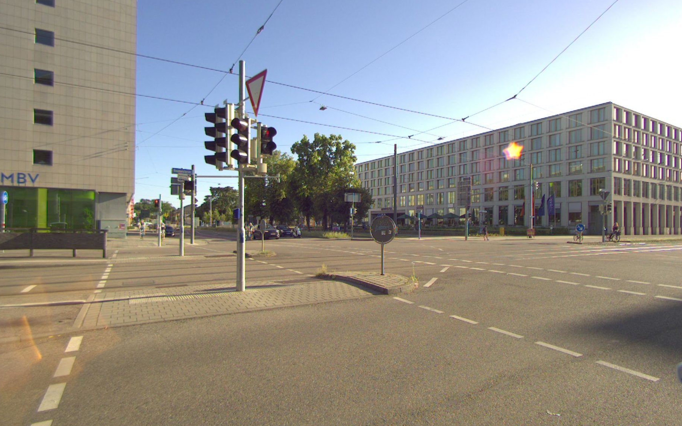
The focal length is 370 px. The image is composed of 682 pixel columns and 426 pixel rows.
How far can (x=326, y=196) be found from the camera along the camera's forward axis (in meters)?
57.5

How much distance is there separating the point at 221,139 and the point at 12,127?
3493cm

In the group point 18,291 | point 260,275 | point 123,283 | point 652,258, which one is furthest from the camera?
point 652,258

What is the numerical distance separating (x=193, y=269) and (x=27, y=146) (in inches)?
1219

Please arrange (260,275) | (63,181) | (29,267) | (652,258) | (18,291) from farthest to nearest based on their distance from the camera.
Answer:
(63,181), (652,258), (29,267), (260,275), (18,291)

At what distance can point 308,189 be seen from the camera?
217ft

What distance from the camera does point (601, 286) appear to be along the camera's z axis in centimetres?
824

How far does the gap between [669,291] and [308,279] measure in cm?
759

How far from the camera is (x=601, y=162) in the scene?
220ft

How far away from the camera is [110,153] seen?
111 feet

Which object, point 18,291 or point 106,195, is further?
point 106,195

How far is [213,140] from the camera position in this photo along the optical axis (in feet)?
23.0

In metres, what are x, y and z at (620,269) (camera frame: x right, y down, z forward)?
(8.27, 1.63, 11.02)

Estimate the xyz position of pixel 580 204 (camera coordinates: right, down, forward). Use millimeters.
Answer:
(45047, -1603, 70112)

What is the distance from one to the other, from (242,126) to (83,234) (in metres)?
11.4

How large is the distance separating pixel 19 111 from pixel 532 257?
39096mm

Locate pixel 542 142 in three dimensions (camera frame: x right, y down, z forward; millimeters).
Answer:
(41257, -13884, 76477)

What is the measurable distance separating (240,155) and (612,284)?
28.8ft

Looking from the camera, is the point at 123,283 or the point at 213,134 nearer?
the point at 213,134

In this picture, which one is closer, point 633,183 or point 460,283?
point 460,283

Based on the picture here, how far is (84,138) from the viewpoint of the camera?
3285 centimetres

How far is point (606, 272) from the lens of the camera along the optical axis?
1051cm

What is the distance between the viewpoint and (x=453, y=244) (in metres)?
22.5
